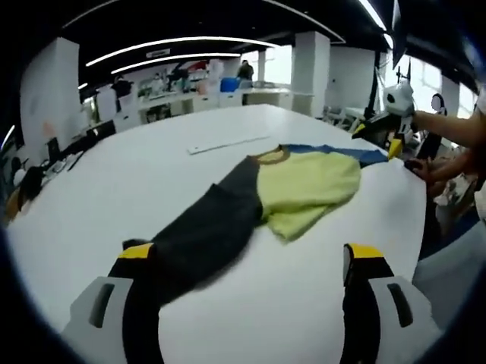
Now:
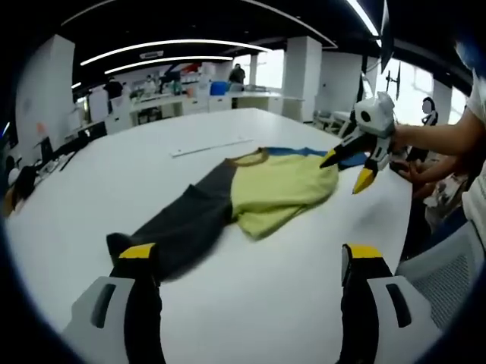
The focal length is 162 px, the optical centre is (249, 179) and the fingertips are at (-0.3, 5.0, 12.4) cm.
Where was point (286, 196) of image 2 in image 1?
[314, 195]
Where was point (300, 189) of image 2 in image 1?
[326, 188]
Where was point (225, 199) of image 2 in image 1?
[252, 199]
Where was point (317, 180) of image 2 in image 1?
[341, 178]
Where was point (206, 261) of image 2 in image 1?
[239, 264]
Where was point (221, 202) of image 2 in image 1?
[248, 201]
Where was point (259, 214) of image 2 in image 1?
[290, 214]
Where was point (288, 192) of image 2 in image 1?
[315, 190]
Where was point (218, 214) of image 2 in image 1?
[246, 215]
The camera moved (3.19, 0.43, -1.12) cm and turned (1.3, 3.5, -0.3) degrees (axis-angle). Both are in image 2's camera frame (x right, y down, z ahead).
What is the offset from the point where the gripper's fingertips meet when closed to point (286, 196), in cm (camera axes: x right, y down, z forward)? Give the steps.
Same point in image 1: (314, 195)
Lens distortion: too large to triangulate
Depth by eye ~ 28.9 cm
Right of the camera ~ 6.8 cm
Down from the camera ~ 3.2 cm
Offset = (right, down, depth) - fingertips = (6.8, 3.2, 28.9) - (-0.3, 5.0, 12.4) = (7.1, -1.8, 16.5) cm
Between the fingers? no
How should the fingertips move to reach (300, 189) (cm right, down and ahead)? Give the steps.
Same point in image 1: (326, 188)
Lens distortion: too large to triangulate
Depth by eye ~ 31.3 cm
Right of the camera ~ 10.2 cm
Down from the camera ~ 2.2 cm
Offset = (right, down, depth) - fingertips = (10.2, 2.2, 31.3) - (-0.3, 5.0, 12.4) = (10.5, -2.8, 18.9) cm
Between the fingers? no
